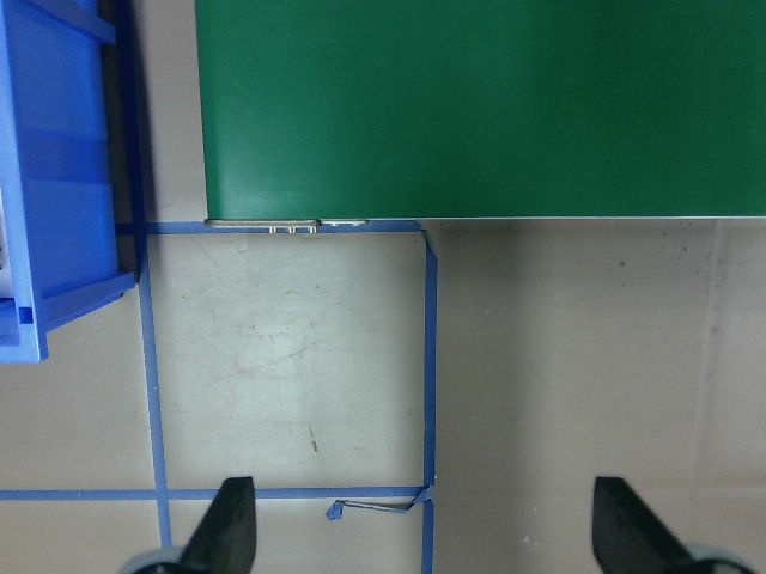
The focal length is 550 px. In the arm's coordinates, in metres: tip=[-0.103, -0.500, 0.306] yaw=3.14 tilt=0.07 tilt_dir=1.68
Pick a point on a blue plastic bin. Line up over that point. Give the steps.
Blue plastic bin: pixel (60, 274)
Going straight down, the gripper lands at: (398, 293)
Error right in the image ≈ -0.227 m
Error up in the image ≈ 0.033 m
Image right, in the arm's axes = (cos(yaw), sin(yaw)) = (cos(3.14), sin(3.14)) = (-1.000, 0.002)
Image up, in the arm's axes = (-sin(yaw), cos(yaw)) = (-0.002, -1.000)
Move = error right * image right + error up * image up = -0.227 * (-1.000, 0.002) + 0.033 * (-0.002, -1.000) = (0.227, -0.033) m
Goal = tip + move = (-0.103, -0.500) + (0.227, -0.033) = (0.124, -0.533) m
Length of the move = sqrt(0.227^2 + (-0.033)^2) = 0.229 m
Already lined up (within 0.02 m)? 0.229 >= 0.02, so no
